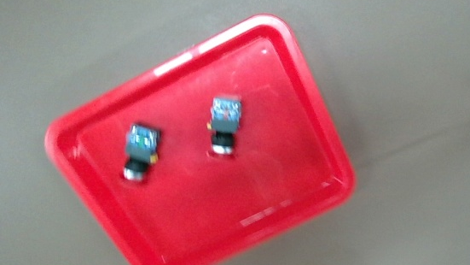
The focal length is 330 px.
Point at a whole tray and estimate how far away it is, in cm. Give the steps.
Location: (307, 202)
Edges: (92, 214), (321, 97)
Span in the image = sqrt((321 - 92)^2 + (214 - 97)^2) = 257 px
Real span ≈ 33.0 cm
Distance from the camera = focal length * real span / span in the image = 330 * 33.0 / 257 = 42.4 cm
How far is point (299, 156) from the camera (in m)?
0.46
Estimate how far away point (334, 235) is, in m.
0.50
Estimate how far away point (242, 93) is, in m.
0.43
